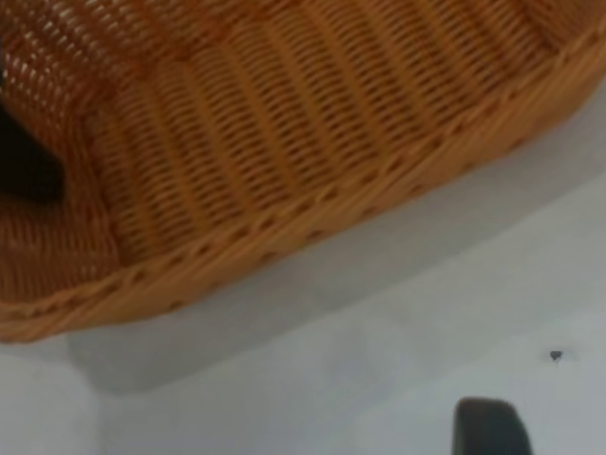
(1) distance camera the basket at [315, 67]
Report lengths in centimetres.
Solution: 42.9 centimetres.
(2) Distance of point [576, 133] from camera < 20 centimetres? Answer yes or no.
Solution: No.
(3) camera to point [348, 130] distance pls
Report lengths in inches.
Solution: 16.2 inches.
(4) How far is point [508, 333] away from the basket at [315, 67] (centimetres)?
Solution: 15.3 centimetres.
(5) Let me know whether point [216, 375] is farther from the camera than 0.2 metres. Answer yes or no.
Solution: Yes.
